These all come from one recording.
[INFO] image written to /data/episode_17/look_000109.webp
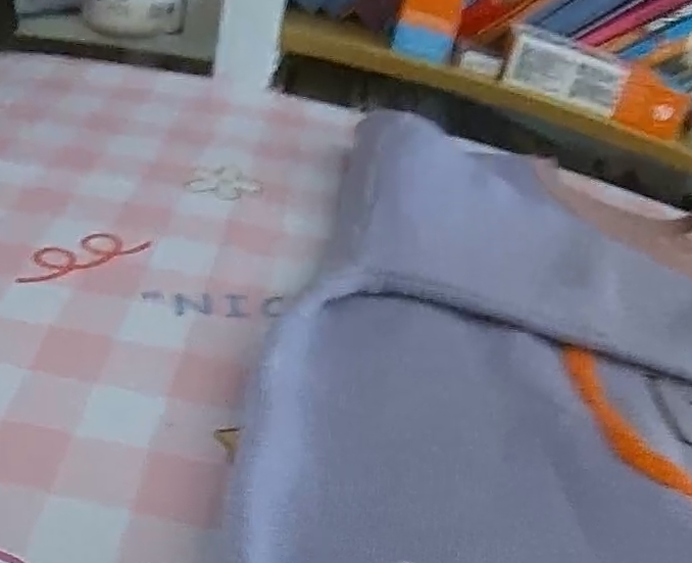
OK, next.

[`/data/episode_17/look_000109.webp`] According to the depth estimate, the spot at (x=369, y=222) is 0.359m from the camera.
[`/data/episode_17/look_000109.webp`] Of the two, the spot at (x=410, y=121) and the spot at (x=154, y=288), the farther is the spot at (x=410, y=121).
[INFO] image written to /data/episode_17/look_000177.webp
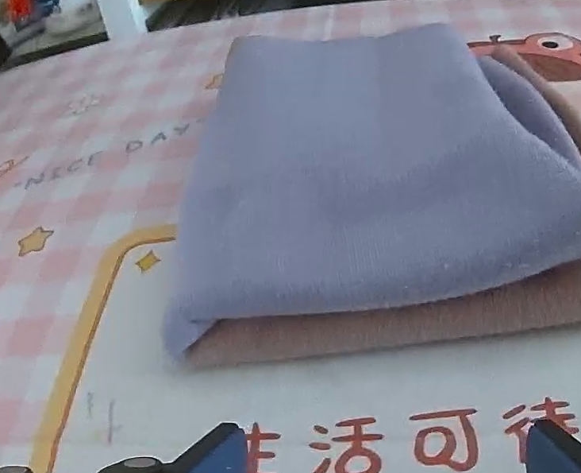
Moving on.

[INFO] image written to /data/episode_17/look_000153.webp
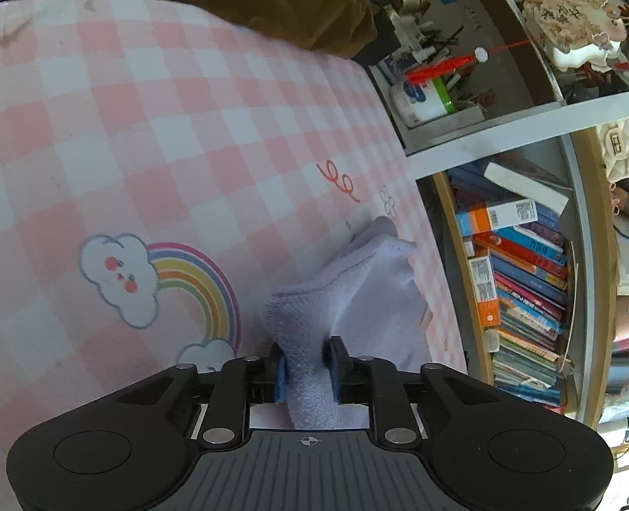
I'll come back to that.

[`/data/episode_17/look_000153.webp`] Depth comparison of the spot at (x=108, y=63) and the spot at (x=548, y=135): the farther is the spot at (x=548, y=135).
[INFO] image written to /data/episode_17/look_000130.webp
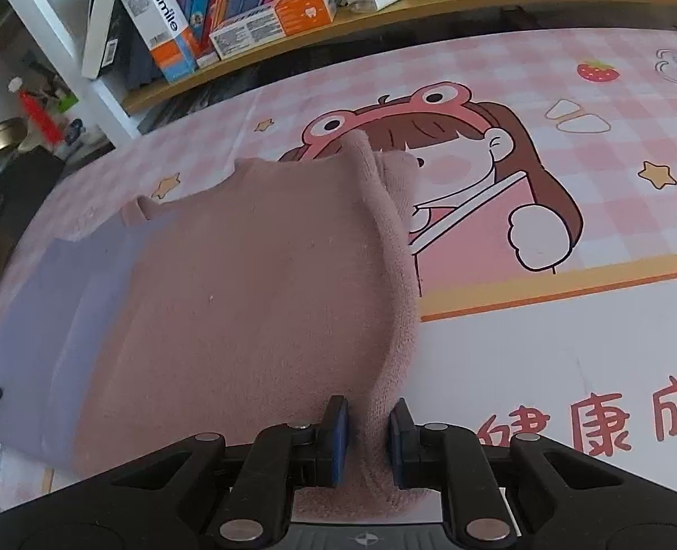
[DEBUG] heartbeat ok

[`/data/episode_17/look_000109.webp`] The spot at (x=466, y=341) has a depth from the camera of 0.314m.
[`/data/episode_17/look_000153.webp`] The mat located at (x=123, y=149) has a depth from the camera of 0.115m.
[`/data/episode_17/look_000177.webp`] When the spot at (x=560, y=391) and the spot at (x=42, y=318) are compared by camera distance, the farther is the spot at (x=42, y=318).
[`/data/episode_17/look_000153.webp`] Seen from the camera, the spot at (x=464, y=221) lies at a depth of 0.485m.
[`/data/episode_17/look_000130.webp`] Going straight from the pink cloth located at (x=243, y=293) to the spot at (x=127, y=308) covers 0.110m.
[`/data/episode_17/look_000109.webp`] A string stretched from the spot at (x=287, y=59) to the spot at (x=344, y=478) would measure 0.433m.
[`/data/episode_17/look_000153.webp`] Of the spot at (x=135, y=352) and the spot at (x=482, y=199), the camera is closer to the spot at (x=135, y=352).
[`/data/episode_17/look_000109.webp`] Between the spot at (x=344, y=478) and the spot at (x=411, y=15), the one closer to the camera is the spot at (x=344, y=478).
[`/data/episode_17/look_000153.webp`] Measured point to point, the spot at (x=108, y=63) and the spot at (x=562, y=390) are 1.027m apart.
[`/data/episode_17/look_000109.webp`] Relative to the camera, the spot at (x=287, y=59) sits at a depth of 0.592m.
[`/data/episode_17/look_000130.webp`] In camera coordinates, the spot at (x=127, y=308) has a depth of 0.261m.
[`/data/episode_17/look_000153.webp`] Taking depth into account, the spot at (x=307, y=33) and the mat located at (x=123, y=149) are 0.221m apart.
